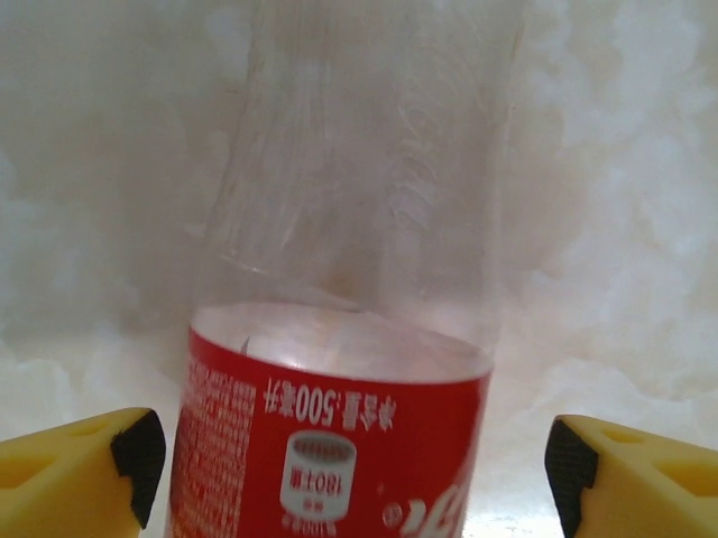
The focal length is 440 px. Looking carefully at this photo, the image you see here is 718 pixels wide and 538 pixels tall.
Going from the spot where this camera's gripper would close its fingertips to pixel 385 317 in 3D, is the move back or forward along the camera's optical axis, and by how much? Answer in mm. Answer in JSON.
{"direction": "forward", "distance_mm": 33}

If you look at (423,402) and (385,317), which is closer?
(423,402)

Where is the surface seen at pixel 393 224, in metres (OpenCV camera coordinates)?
(0.012, -0.014, 0.125)

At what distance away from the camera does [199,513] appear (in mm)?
71

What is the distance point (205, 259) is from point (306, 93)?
0.053 meters

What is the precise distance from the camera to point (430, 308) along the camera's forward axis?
0.420 ft

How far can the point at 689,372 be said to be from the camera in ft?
0.454

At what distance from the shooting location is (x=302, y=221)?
12.2 cm

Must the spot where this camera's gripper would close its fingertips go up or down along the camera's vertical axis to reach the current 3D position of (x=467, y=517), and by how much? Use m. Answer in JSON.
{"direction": "down", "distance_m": 0.041}

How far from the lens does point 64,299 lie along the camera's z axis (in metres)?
0.117

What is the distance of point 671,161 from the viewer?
0.432 feet

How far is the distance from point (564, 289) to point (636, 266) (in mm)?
24

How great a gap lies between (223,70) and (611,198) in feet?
0.384

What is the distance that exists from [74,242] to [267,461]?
0.088 meters

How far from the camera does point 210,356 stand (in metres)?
0.072

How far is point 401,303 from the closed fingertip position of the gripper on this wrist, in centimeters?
4.4

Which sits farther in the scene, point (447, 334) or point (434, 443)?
point (447, 334)

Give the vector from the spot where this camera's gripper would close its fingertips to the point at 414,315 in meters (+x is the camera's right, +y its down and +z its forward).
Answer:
(0.017, -0.022, 0.034)

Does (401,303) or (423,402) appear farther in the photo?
(401,303)

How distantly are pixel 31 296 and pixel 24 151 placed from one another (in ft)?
0.124

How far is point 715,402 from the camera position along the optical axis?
0.140 metres

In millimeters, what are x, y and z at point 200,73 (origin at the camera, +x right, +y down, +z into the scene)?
(-40, -53, 116)

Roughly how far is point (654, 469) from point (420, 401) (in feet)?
0.126

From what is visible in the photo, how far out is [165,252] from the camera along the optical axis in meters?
0.119

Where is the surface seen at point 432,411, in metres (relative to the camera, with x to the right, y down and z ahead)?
(0.012, 0.021, 0.067)
